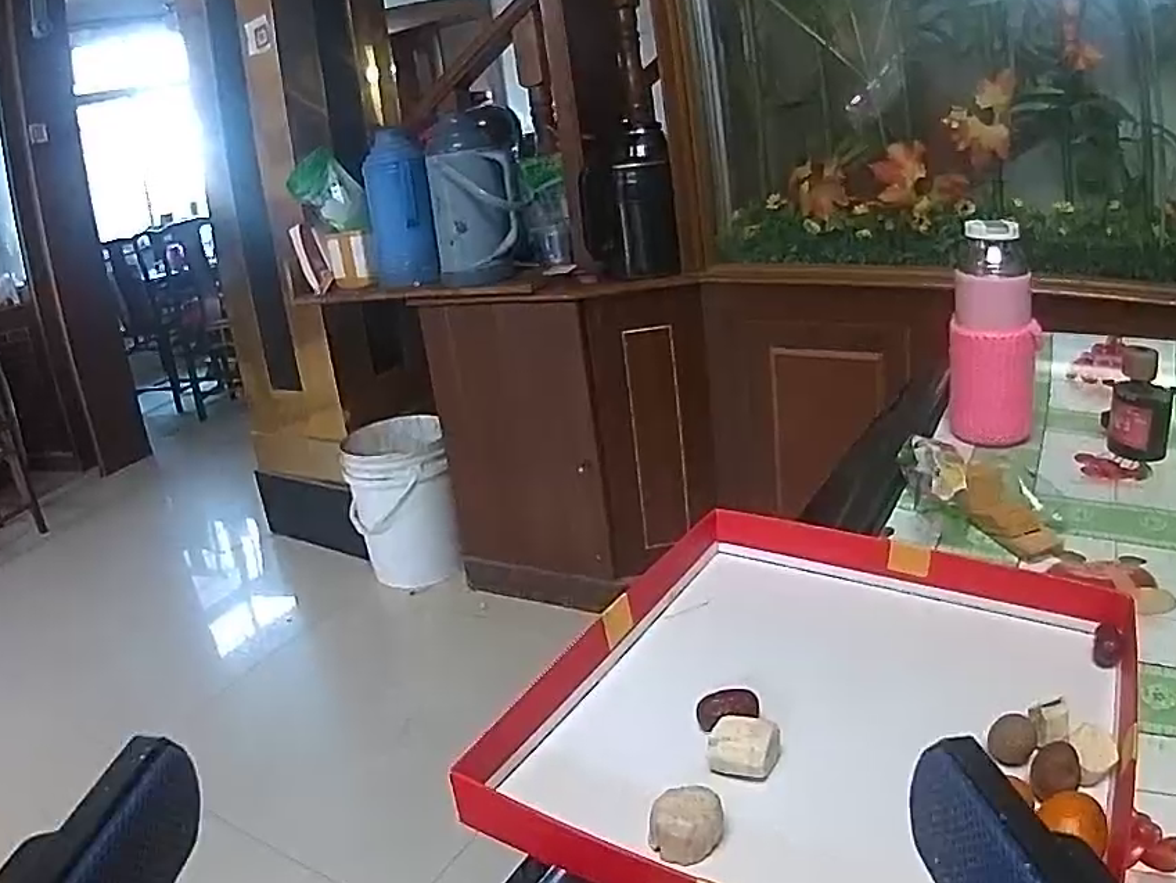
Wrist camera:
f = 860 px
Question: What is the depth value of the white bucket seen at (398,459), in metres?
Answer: 2.017

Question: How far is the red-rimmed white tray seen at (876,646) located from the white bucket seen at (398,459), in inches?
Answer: 66.8

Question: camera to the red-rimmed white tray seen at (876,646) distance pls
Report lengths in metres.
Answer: 0.416

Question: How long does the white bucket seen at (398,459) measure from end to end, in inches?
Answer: 17.4

